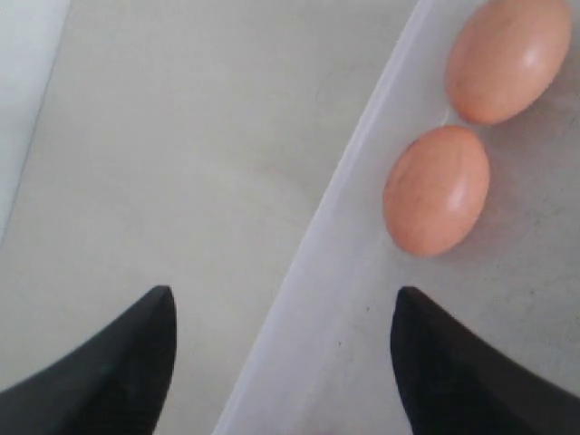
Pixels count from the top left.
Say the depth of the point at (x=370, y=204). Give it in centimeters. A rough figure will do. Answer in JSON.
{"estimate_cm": 25}
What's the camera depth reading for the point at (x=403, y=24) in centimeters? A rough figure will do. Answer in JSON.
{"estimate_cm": 26}
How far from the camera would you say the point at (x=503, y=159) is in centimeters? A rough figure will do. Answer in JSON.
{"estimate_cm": 21}
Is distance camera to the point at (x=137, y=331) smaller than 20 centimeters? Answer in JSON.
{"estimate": true}
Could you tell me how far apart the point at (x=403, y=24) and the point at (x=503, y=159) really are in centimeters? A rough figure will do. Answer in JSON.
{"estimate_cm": 10}
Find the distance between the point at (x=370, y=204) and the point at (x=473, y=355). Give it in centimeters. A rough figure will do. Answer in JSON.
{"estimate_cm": 17}
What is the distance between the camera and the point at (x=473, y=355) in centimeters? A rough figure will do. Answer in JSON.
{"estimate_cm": 8}
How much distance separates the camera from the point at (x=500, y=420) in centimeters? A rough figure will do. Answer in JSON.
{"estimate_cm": 7}
